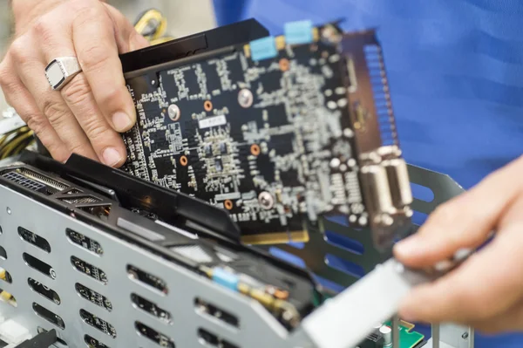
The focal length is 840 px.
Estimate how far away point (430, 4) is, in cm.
58.9
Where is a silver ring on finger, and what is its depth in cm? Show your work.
Position in the image: (62, 71)
Edges: (49, 82), (78, 59)
Apparent size = √((78 - 49)² + (82 - 59)²) = 37 px
Actual size ≈ 2.4 cm
Depth = focal length · actual size / apparent size = 840 · 2.4 / 37 = 54.5 cm
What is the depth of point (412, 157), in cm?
63.3
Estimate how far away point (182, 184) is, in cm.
49.5
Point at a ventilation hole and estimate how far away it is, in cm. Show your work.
Position in the image: (215, 312)
Edges: (194, 302), (239, 324)
Apparent size = √((239 - 194)² + (324 - 302)²) = 50 px
Actual size ≈ 2.4 cm
Depth = focal length · actual size / apparent size = 840 · 2.4 / 50 = 40.3 cm
